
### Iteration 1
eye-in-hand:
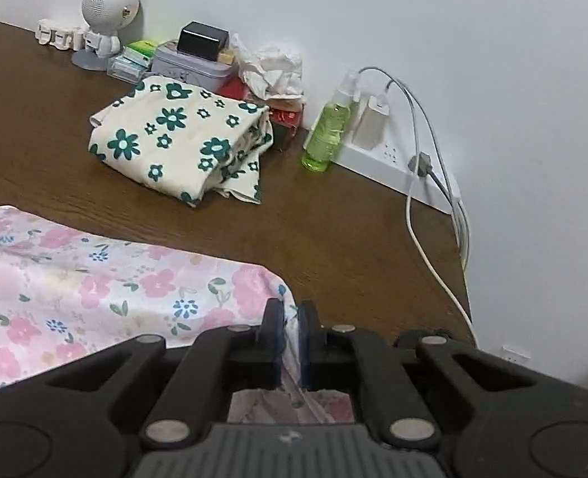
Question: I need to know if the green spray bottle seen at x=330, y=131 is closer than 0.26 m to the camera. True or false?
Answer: False.

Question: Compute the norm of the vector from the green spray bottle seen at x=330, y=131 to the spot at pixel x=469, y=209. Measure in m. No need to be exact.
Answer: About 0.26 m apart.

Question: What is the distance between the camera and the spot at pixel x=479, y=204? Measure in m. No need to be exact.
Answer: That's 0.58 m.


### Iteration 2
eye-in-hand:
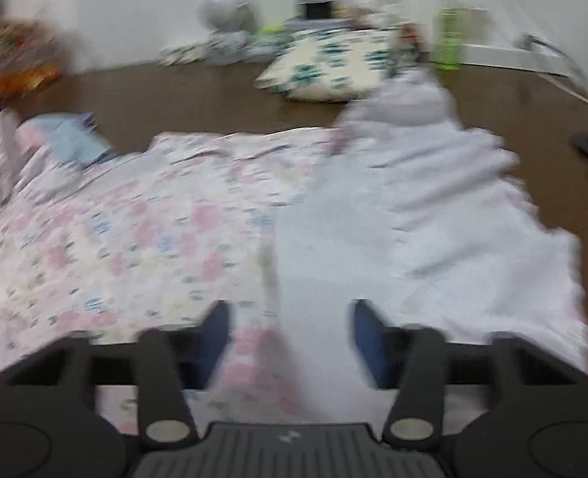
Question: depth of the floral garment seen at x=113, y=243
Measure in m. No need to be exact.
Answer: Estimated at 0.27 m.

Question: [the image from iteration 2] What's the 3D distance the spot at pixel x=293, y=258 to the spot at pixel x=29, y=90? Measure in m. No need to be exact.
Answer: I get 0.81 m.

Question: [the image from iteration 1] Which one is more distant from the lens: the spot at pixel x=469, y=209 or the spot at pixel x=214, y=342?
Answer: The spot at pixel x=469, y=209 is deeper.


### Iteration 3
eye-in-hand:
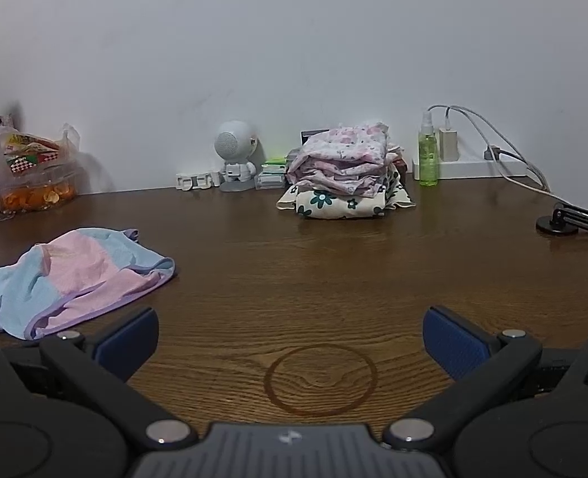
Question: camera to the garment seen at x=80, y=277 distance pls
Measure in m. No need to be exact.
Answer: Roughly 0.44 m.

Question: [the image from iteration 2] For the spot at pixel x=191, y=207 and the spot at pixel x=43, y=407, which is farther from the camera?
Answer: The spot at pixel x=191, y=207.

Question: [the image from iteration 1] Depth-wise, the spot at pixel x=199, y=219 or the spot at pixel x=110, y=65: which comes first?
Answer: The spot at pixel x=199, y=219 is nearer the lens.

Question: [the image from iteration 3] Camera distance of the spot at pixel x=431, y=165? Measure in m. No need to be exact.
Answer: It's about 0.69 m away.

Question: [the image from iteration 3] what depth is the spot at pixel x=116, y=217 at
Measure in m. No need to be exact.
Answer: That's 0.71 m.

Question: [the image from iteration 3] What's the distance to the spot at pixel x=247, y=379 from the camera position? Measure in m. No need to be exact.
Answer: It's about 0.28 m away.

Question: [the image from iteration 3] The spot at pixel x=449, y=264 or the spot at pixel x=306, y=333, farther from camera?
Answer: The spot at pixel x=449, y=264 is further.

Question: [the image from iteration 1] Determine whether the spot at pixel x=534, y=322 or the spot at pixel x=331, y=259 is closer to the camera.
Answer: The spot at pixel x=331, y=259, I think.

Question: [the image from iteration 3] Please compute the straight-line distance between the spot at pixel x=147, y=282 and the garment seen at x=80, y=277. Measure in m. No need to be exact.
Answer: Around 0.09 m.

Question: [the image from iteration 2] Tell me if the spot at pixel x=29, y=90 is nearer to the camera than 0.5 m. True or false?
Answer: False.

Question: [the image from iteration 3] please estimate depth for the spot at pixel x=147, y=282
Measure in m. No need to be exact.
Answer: Looks like 0.42 m.

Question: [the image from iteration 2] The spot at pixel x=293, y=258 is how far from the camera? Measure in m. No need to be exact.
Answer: Estimated at 0.24 m.

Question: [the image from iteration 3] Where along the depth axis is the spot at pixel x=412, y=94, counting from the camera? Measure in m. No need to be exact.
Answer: It's 0.73 m away.

